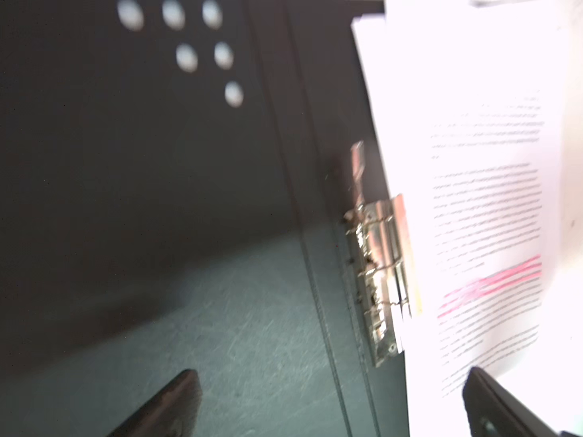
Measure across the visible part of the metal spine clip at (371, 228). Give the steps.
Physical size ≈ 13.6 cm
Opposite edges: (356, 143), (395, 355)
Size in the image = √((395 − 356)² + (355 − 143)²) = 216 px
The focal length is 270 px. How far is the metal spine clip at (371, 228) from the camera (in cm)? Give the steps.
Depth = focal length × physical size ÷ size in the image = 270 × 13.6 ÷ 216 = 17.0 cm
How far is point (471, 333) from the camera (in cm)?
22.7
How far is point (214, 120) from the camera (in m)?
0.12
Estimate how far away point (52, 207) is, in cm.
9.8
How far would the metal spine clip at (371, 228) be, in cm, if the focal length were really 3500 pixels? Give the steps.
Depth = focal length × physical size ÷ size in the image = 3500 × 13.6 ÷ 216 = 220.4 cm
